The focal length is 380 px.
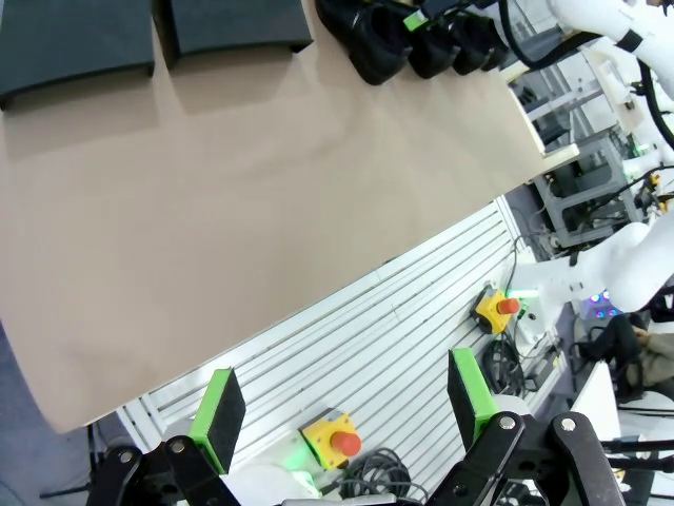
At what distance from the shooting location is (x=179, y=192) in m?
0.452

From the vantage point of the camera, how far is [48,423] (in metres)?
0.318

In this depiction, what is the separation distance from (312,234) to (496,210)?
2.183 ft

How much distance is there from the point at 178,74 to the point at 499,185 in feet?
2.240

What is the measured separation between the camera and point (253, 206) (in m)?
0.501

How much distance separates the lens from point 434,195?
67.8 centimetres

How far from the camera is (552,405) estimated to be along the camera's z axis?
228.2cm

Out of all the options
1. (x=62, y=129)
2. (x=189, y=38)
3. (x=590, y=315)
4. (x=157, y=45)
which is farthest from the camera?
(x=590, y=315)

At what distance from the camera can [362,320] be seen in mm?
713

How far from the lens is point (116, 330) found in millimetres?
384

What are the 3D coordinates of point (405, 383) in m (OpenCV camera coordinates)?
(0.138, 0.250, 0.738)

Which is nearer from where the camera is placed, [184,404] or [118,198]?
[118,198]

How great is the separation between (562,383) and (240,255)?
272.1 centimetres

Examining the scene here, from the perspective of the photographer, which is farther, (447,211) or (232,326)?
(447,211)

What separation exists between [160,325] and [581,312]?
3156 mm

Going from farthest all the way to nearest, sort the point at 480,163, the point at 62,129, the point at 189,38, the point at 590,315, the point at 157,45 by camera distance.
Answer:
the point at 590,315 → the point at 480,163 → the point at 157,45 → the point at 189,38 → the point at 62,129

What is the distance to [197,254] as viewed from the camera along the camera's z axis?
0.451 m

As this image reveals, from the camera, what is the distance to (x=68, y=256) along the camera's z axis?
0.369 m

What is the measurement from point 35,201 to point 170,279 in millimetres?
202

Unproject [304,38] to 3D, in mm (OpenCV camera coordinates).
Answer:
(-50, -338, 519)

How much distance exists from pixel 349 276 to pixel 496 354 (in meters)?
0.517

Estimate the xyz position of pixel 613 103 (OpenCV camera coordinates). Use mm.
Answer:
(1629, -915, 1705)
